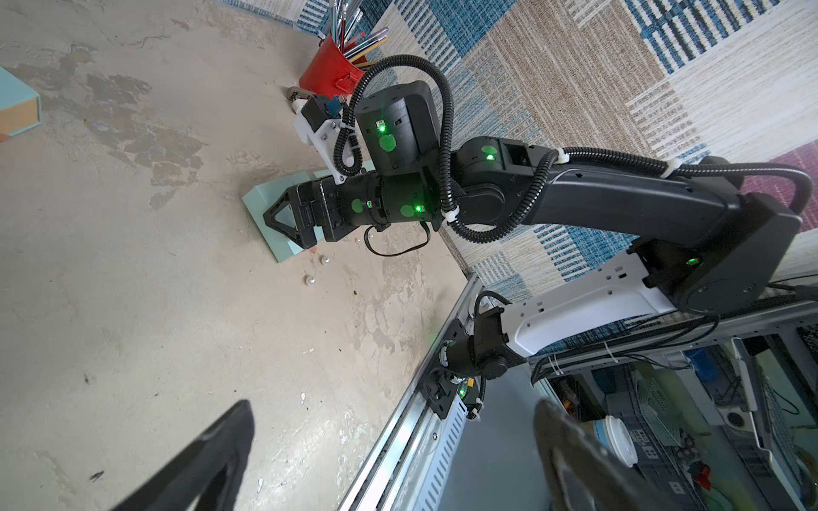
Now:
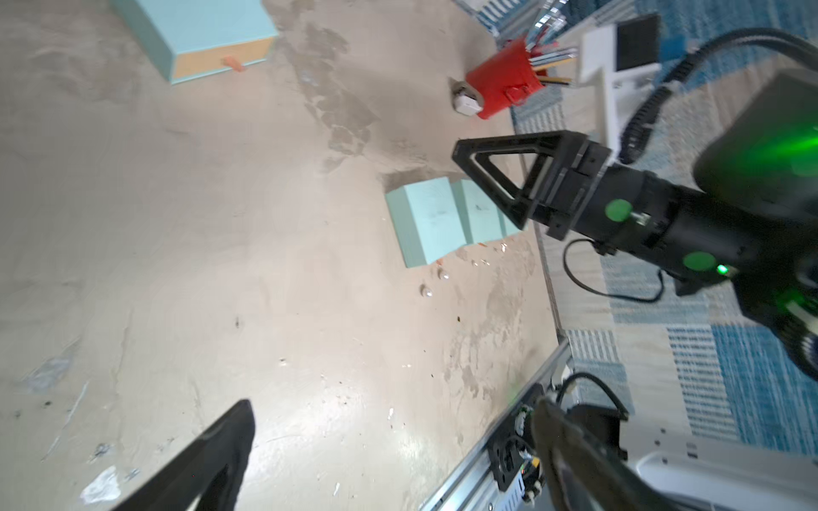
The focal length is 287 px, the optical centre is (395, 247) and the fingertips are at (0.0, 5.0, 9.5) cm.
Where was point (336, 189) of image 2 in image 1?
[175, 220]
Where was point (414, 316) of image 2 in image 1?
[304, 305]
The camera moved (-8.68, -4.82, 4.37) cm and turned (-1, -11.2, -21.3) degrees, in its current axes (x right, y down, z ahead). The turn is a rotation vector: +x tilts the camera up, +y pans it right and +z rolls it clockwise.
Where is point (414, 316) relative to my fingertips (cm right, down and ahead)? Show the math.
In image 1: (304, 305)
Lens distortion: small
With the camera's turn undone = (304, 305) rotated by (1, 11.2, 21.3) degrees = (349, 272)
Shift in x = 349 − 414 = -65 px
Pixels from centre = 349 − 395 = -46 px
Depth = (focal length × move right − pixels from centre × move ahead) ÷ shift = (287 × (-8.68) − (-46) × 4.37) ÷ (-65) = (-2491.16 − (-201.02)) ÷ (-65) = -2290.14 ÷ (-65) = 35.2 cm
Right of the camera ≈ 2.3 cm
Down from the camera ≈ 7.9 cm
Offset = (right, down, depth) − fingertips = (2.3, 7.9, 35.2) − (0.0, 5.0, 9.5) = (2.3, 2.9, 25.7) cm
Between the fingers? no
